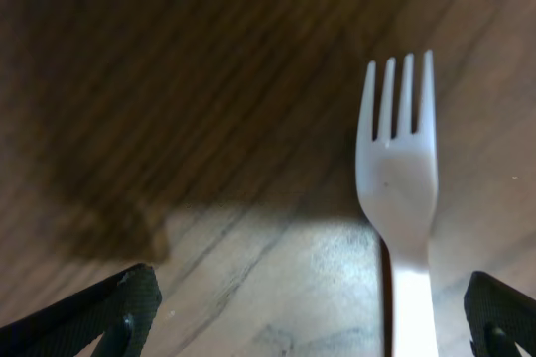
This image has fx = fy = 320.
- Sideways and up-down adjustment to point the claw at the white fork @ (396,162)?
(a) right: 28 mm; down: 33 mm
(b) left: 28 mm; up: 33 mm
(c) right: 28 mm; up: 33 mm
(d) left: 28 mm; down: 33 mm
- (c) right: 28 mm; up: 33 mm
- Along the gripper's forward direction, how far do the fingertips have left to the white fork?
- 22 mm
